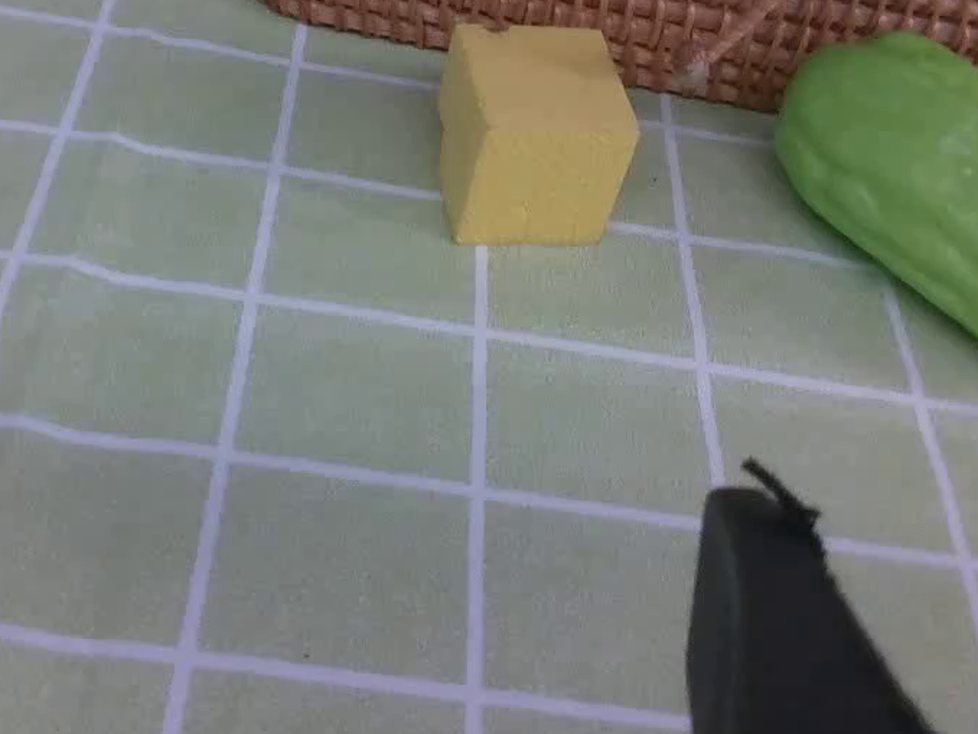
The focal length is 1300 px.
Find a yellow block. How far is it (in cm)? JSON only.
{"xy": [538, 146], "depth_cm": 27.0}
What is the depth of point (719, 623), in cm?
9.8
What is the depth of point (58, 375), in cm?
24.4
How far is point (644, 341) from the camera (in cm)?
28.2
